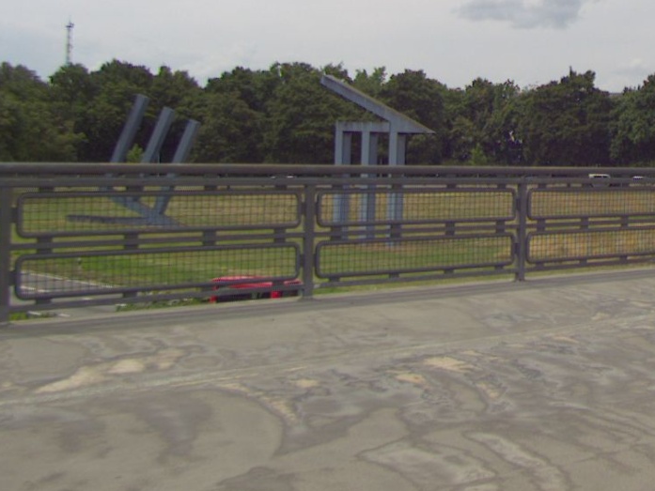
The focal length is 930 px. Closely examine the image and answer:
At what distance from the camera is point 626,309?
712cm

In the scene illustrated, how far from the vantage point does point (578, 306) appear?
286 inches

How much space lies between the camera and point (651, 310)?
7087 mm

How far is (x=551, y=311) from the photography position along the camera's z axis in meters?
7.14

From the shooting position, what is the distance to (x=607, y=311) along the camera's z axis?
7.04m

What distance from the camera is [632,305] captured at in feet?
24.0

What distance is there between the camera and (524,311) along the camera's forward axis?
7167 mm
